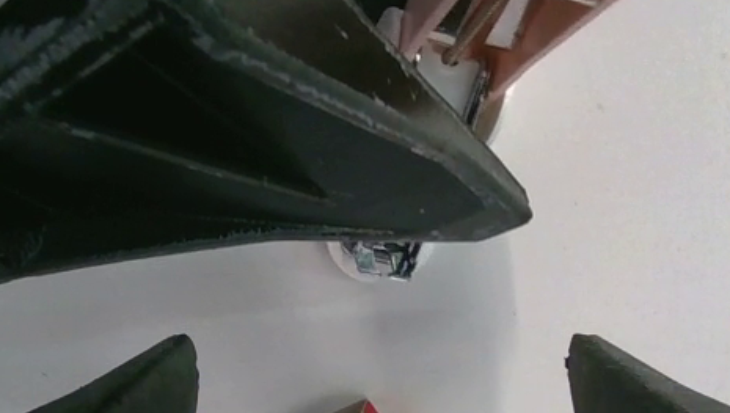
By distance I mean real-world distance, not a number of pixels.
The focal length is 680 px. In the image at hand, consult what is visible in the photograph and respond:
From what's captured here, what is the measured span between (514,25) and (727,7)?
0.061 m

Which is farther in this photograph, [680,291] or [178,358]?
[680,291]

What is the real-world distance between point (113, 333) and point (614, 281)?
0.478 feet

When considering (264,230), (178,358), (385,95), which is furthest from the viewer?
(178,358)

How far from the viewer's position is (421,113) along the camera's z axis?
0.086m

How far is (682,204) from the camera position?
0.521 feet

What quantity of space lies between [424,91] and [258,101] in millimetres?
25

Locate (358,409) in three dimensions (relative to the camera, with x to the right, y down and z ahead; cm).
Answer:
(-0.2, 5.9, 19.3)

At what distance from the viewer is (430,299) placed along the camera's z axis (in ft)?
0.592

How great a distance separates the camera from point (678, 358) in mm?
172

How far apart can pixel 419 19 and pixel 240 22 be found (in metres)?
0.062

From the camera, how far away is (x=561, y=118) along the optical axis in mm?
158

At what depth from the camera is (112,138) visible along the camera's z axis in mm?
82

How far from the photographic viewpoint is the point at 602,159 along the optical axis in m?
0.159

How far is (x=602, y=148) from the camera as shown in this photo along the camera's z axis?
15.9cm

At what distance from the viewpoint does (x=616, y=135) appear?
0.157 meters

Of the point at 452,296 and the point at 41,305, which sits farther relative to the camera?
the point at 41,305

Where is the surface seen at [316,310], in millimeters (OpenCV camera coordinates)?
(-14, 29, 189)

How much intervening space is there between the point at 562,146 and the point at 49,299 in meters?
0.155

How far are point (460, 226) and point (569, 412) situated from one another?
101 mm

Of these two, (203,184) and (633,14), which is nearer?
(203,184)

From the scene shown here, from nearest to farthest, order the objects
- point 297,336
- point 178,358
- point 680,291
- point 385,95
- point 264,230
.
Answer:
point 385,95 → point 264,230 → point 178,358 → point 680,291 → point 297,336

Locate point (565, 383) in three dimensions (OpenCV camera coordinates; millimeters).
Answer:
(56, 49, 181)
